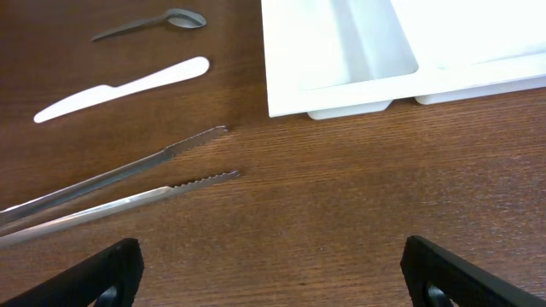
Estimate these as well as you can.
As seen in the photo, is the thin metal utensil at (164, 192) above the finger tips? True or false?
True.
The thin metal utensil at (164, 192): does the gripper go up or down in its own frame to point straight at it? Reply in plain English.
In the end effector's frame, the vertical direction toward the thin metal utensil at (164, 192) is down.
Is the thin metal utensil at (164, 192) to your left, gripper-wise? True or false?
true
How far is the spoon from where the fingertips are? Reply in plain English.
The spoon is 27.8 centimeters away.
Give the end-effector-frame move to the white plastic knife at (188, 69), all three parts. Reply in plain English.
7.9 centimeters left, 3.0 centimeters up and 19.4 centimeters forward, gripper frame.
